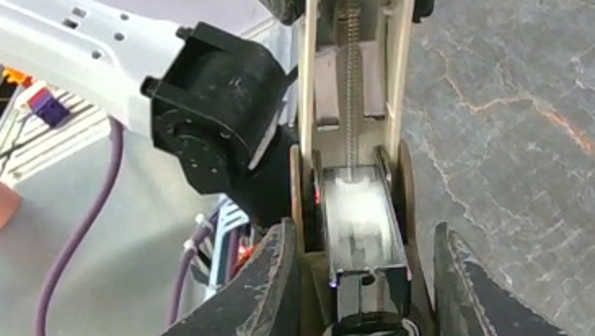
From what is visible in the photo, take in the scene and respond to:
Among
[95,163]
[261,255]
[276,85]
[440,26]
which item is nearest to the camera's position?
[261,255]

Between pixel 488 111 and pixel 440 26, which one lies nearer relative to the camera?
pixel 488 111

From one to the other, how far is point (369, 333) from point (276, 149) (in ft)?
1.199

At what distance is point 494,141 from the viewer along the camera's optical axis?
466 millimetres

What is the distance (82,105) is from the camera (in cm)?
93.9

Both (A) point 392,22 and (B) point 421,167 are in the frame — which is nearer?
(A) point 392,22

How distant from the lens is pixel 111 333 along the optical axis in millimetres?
579

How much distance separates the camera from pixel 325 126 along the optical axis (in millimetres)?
150

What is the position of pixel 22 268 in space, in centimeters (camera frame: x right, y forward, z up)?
(-27.3, 74.2, -10.1)

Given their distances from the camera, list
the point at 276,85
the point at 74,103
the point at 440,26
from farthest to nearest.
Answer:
the point at 74,103 > the point at 440,26 > the point at 276,85

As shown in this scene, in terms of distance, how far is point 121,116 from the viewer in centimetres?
46.0

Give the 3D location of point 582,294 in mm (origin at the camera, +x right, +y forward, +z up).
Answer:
(150, 356, -67)

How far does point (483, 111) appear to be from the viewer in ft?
1.610

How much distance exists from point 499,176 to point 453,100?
96mm

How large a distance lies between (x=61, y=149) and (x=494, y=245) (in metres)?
0.622

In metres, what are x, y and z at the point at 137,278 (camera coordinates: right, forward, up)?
(-0.132, 0.611, -0.092)

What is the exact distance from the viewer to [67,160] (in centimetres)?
84.9

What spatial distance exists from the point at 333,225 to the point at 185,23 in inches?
26.91

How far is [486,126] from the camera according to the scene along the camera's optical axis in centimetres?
47.9

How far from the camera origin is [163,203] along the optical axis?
0.665 meters

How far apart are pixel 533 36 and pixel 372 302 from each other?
432 mm

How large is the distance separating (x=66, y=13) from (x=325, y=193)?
1.162 feet

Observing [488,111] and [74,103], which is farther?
[74,103]
